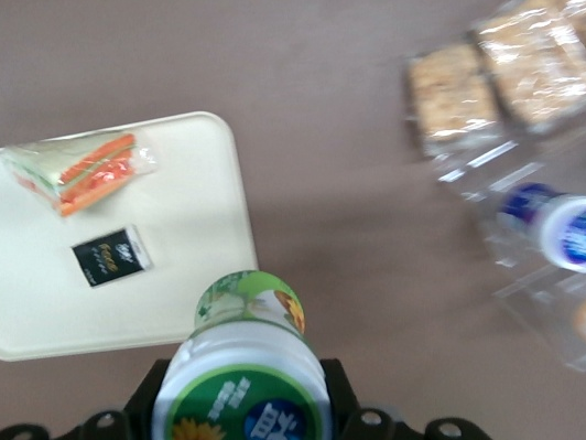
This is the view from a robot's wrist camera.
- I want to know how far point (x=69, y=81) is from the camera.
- 462 millimetres
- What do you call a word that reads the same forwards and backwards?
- A palindrome
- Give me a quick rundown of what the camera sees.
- A brownish-grey surface has a white tray on the left holding a wrapped item with orange and green colouring and a small dark packet. A white container with a green label sits at the bottom by the dark gripper. Blurry clear-wrapped tan items and a white and blue container are on the right.
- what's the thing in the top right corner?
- Tan, blocky items in clear wrap
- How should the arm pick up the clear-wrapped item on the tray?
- Grip it gently by its sides so the soft contents don't get squashed.
